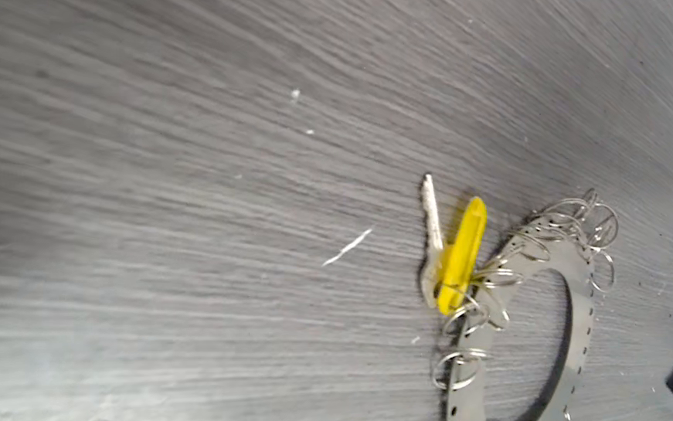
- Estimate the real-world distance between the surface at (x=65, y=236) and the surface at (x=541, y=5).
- approx 0.214 meters
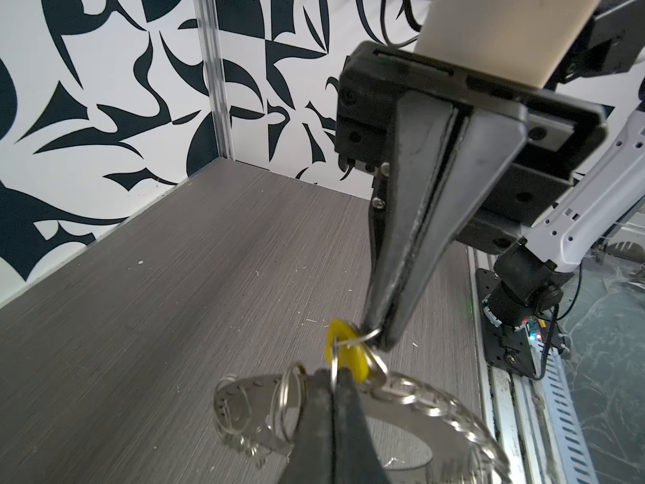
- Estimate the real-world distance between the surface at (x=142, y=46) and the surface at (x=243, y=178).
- approx 0.324 meters
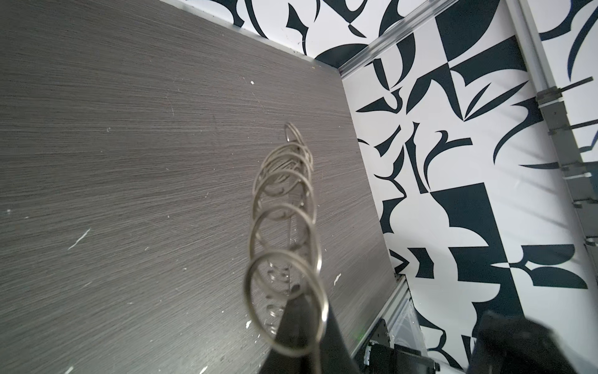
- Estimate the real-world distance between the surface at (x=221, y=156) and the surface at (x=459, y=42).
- approx 0.679 meters
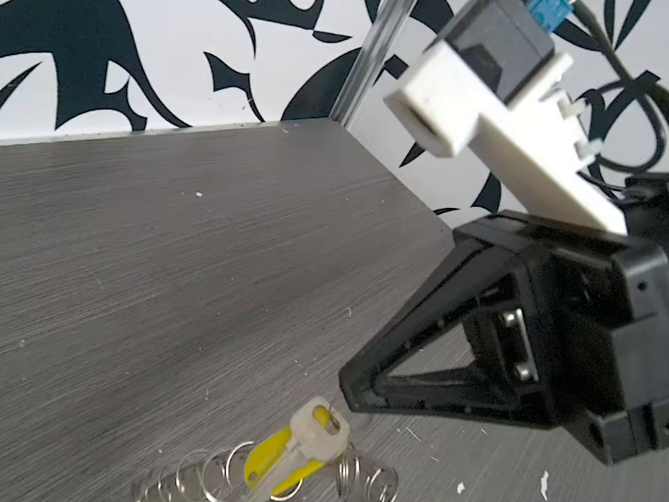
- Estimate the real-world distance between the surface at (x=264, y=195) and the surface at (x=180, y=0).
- approx 0.226 meters
